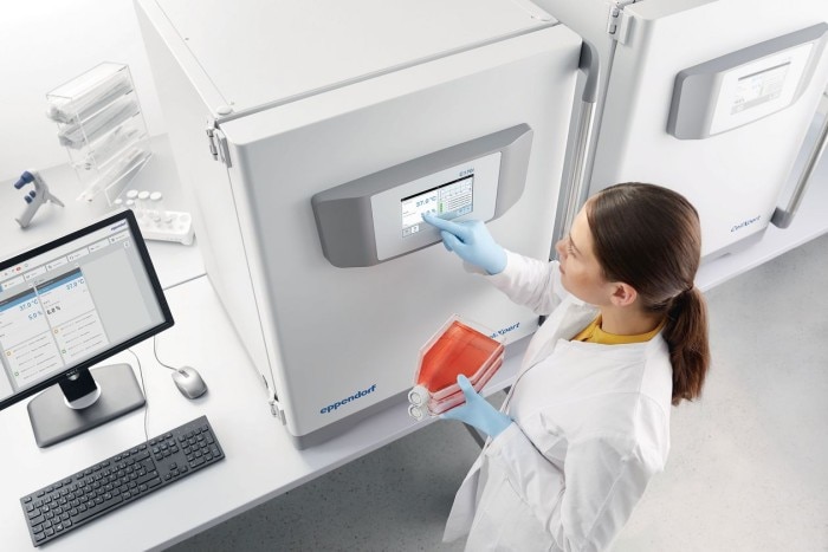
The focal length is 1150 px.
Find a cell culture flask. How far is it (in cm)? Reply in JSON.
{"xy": [452, 363], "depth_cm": 214.8}
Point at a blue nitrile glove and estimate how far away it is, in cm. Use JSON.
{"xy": [471, 242], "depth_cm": 205.0}
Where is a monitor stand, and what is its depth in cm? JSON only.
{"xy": [84, 403], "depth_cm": 232.9}
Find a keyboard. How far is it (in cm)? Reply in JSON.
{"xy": [120, 480], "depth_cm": 221.2}
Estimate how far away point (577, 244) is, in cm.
199.0
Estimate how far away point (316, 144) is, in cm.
183.0
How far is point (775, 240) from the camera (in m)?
2.694
